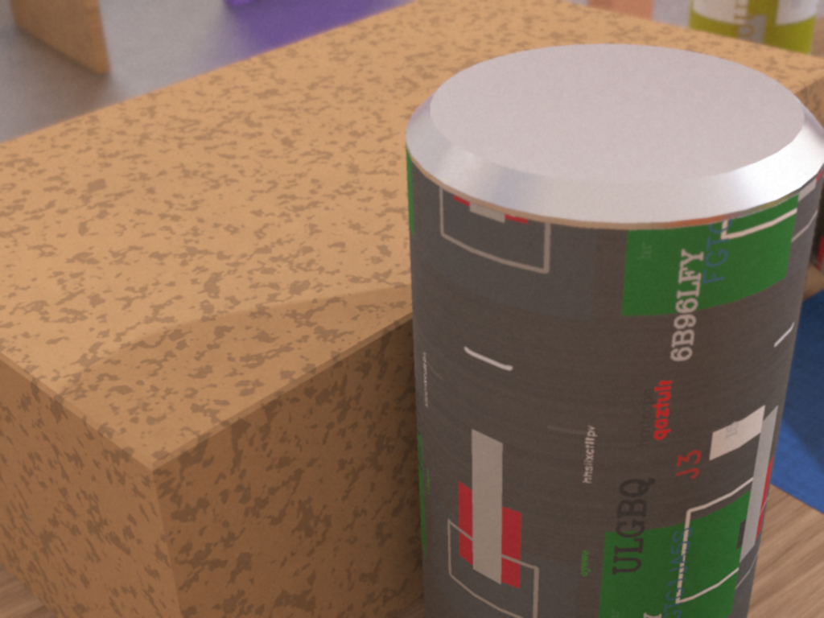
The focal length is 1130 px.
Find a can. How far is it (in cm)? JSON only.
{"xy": [603, 327], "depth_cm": 16.2}
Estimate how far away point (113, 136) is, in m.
0.30
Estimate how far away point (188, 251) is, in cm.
24.0
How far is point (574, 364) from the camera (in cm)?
16.6
